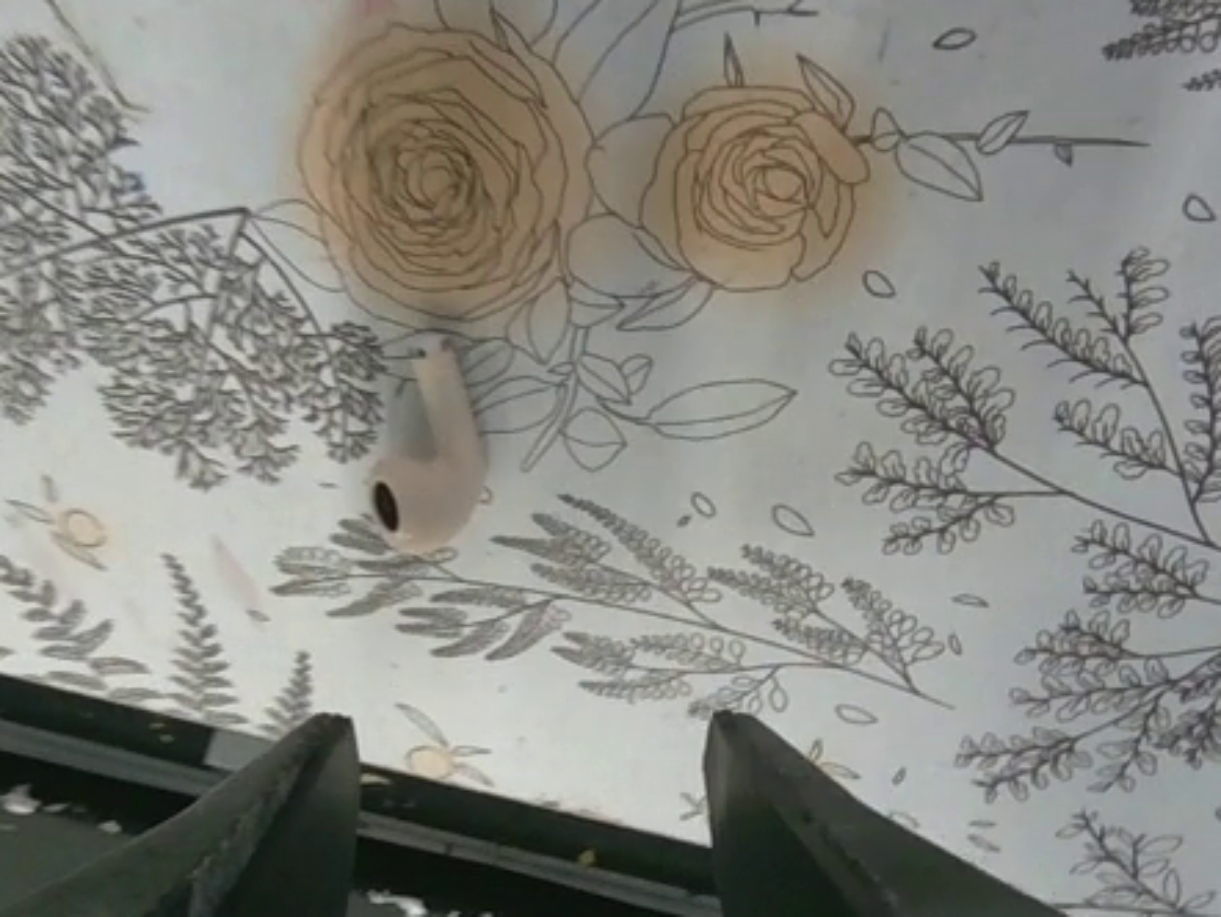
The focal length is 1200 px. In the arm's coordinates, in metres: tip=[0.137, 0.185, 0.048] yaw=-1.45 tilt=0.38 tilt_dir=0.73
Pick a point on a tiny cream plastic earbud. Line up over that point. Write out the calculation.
Tiny cream plastic earbud: at (424, 484)
Spot straight below the gripper: (596, 560)
Error right in the image ≈ -0.026 m
Error up in the image ≈ 0.012 m
Image right, in the arm's axes = (cos(yaw), sin(yaw)) = (cos(-1.45), sin(-1.45)) = (0.121, -0.993)
Image up, in the arm's axes = (-sin(yaw), cos(yaw)) = (0.993, 0.121)
Move = error right * image right + error up * image up = -0.026 * (0.121, -0.993) + 0.012 * (0.993, 0.121) = (0.009, 0.027) m
New position = tip + move = (0.137, 0.185) + (0.009, 0.027) = (0.146, 0.212) m
Distance to move = sqrt(0.009^2 + 0.027^2) = 0.028 m
Already lined up (within 0.02 m)? 0.028 >= 0.02, so no
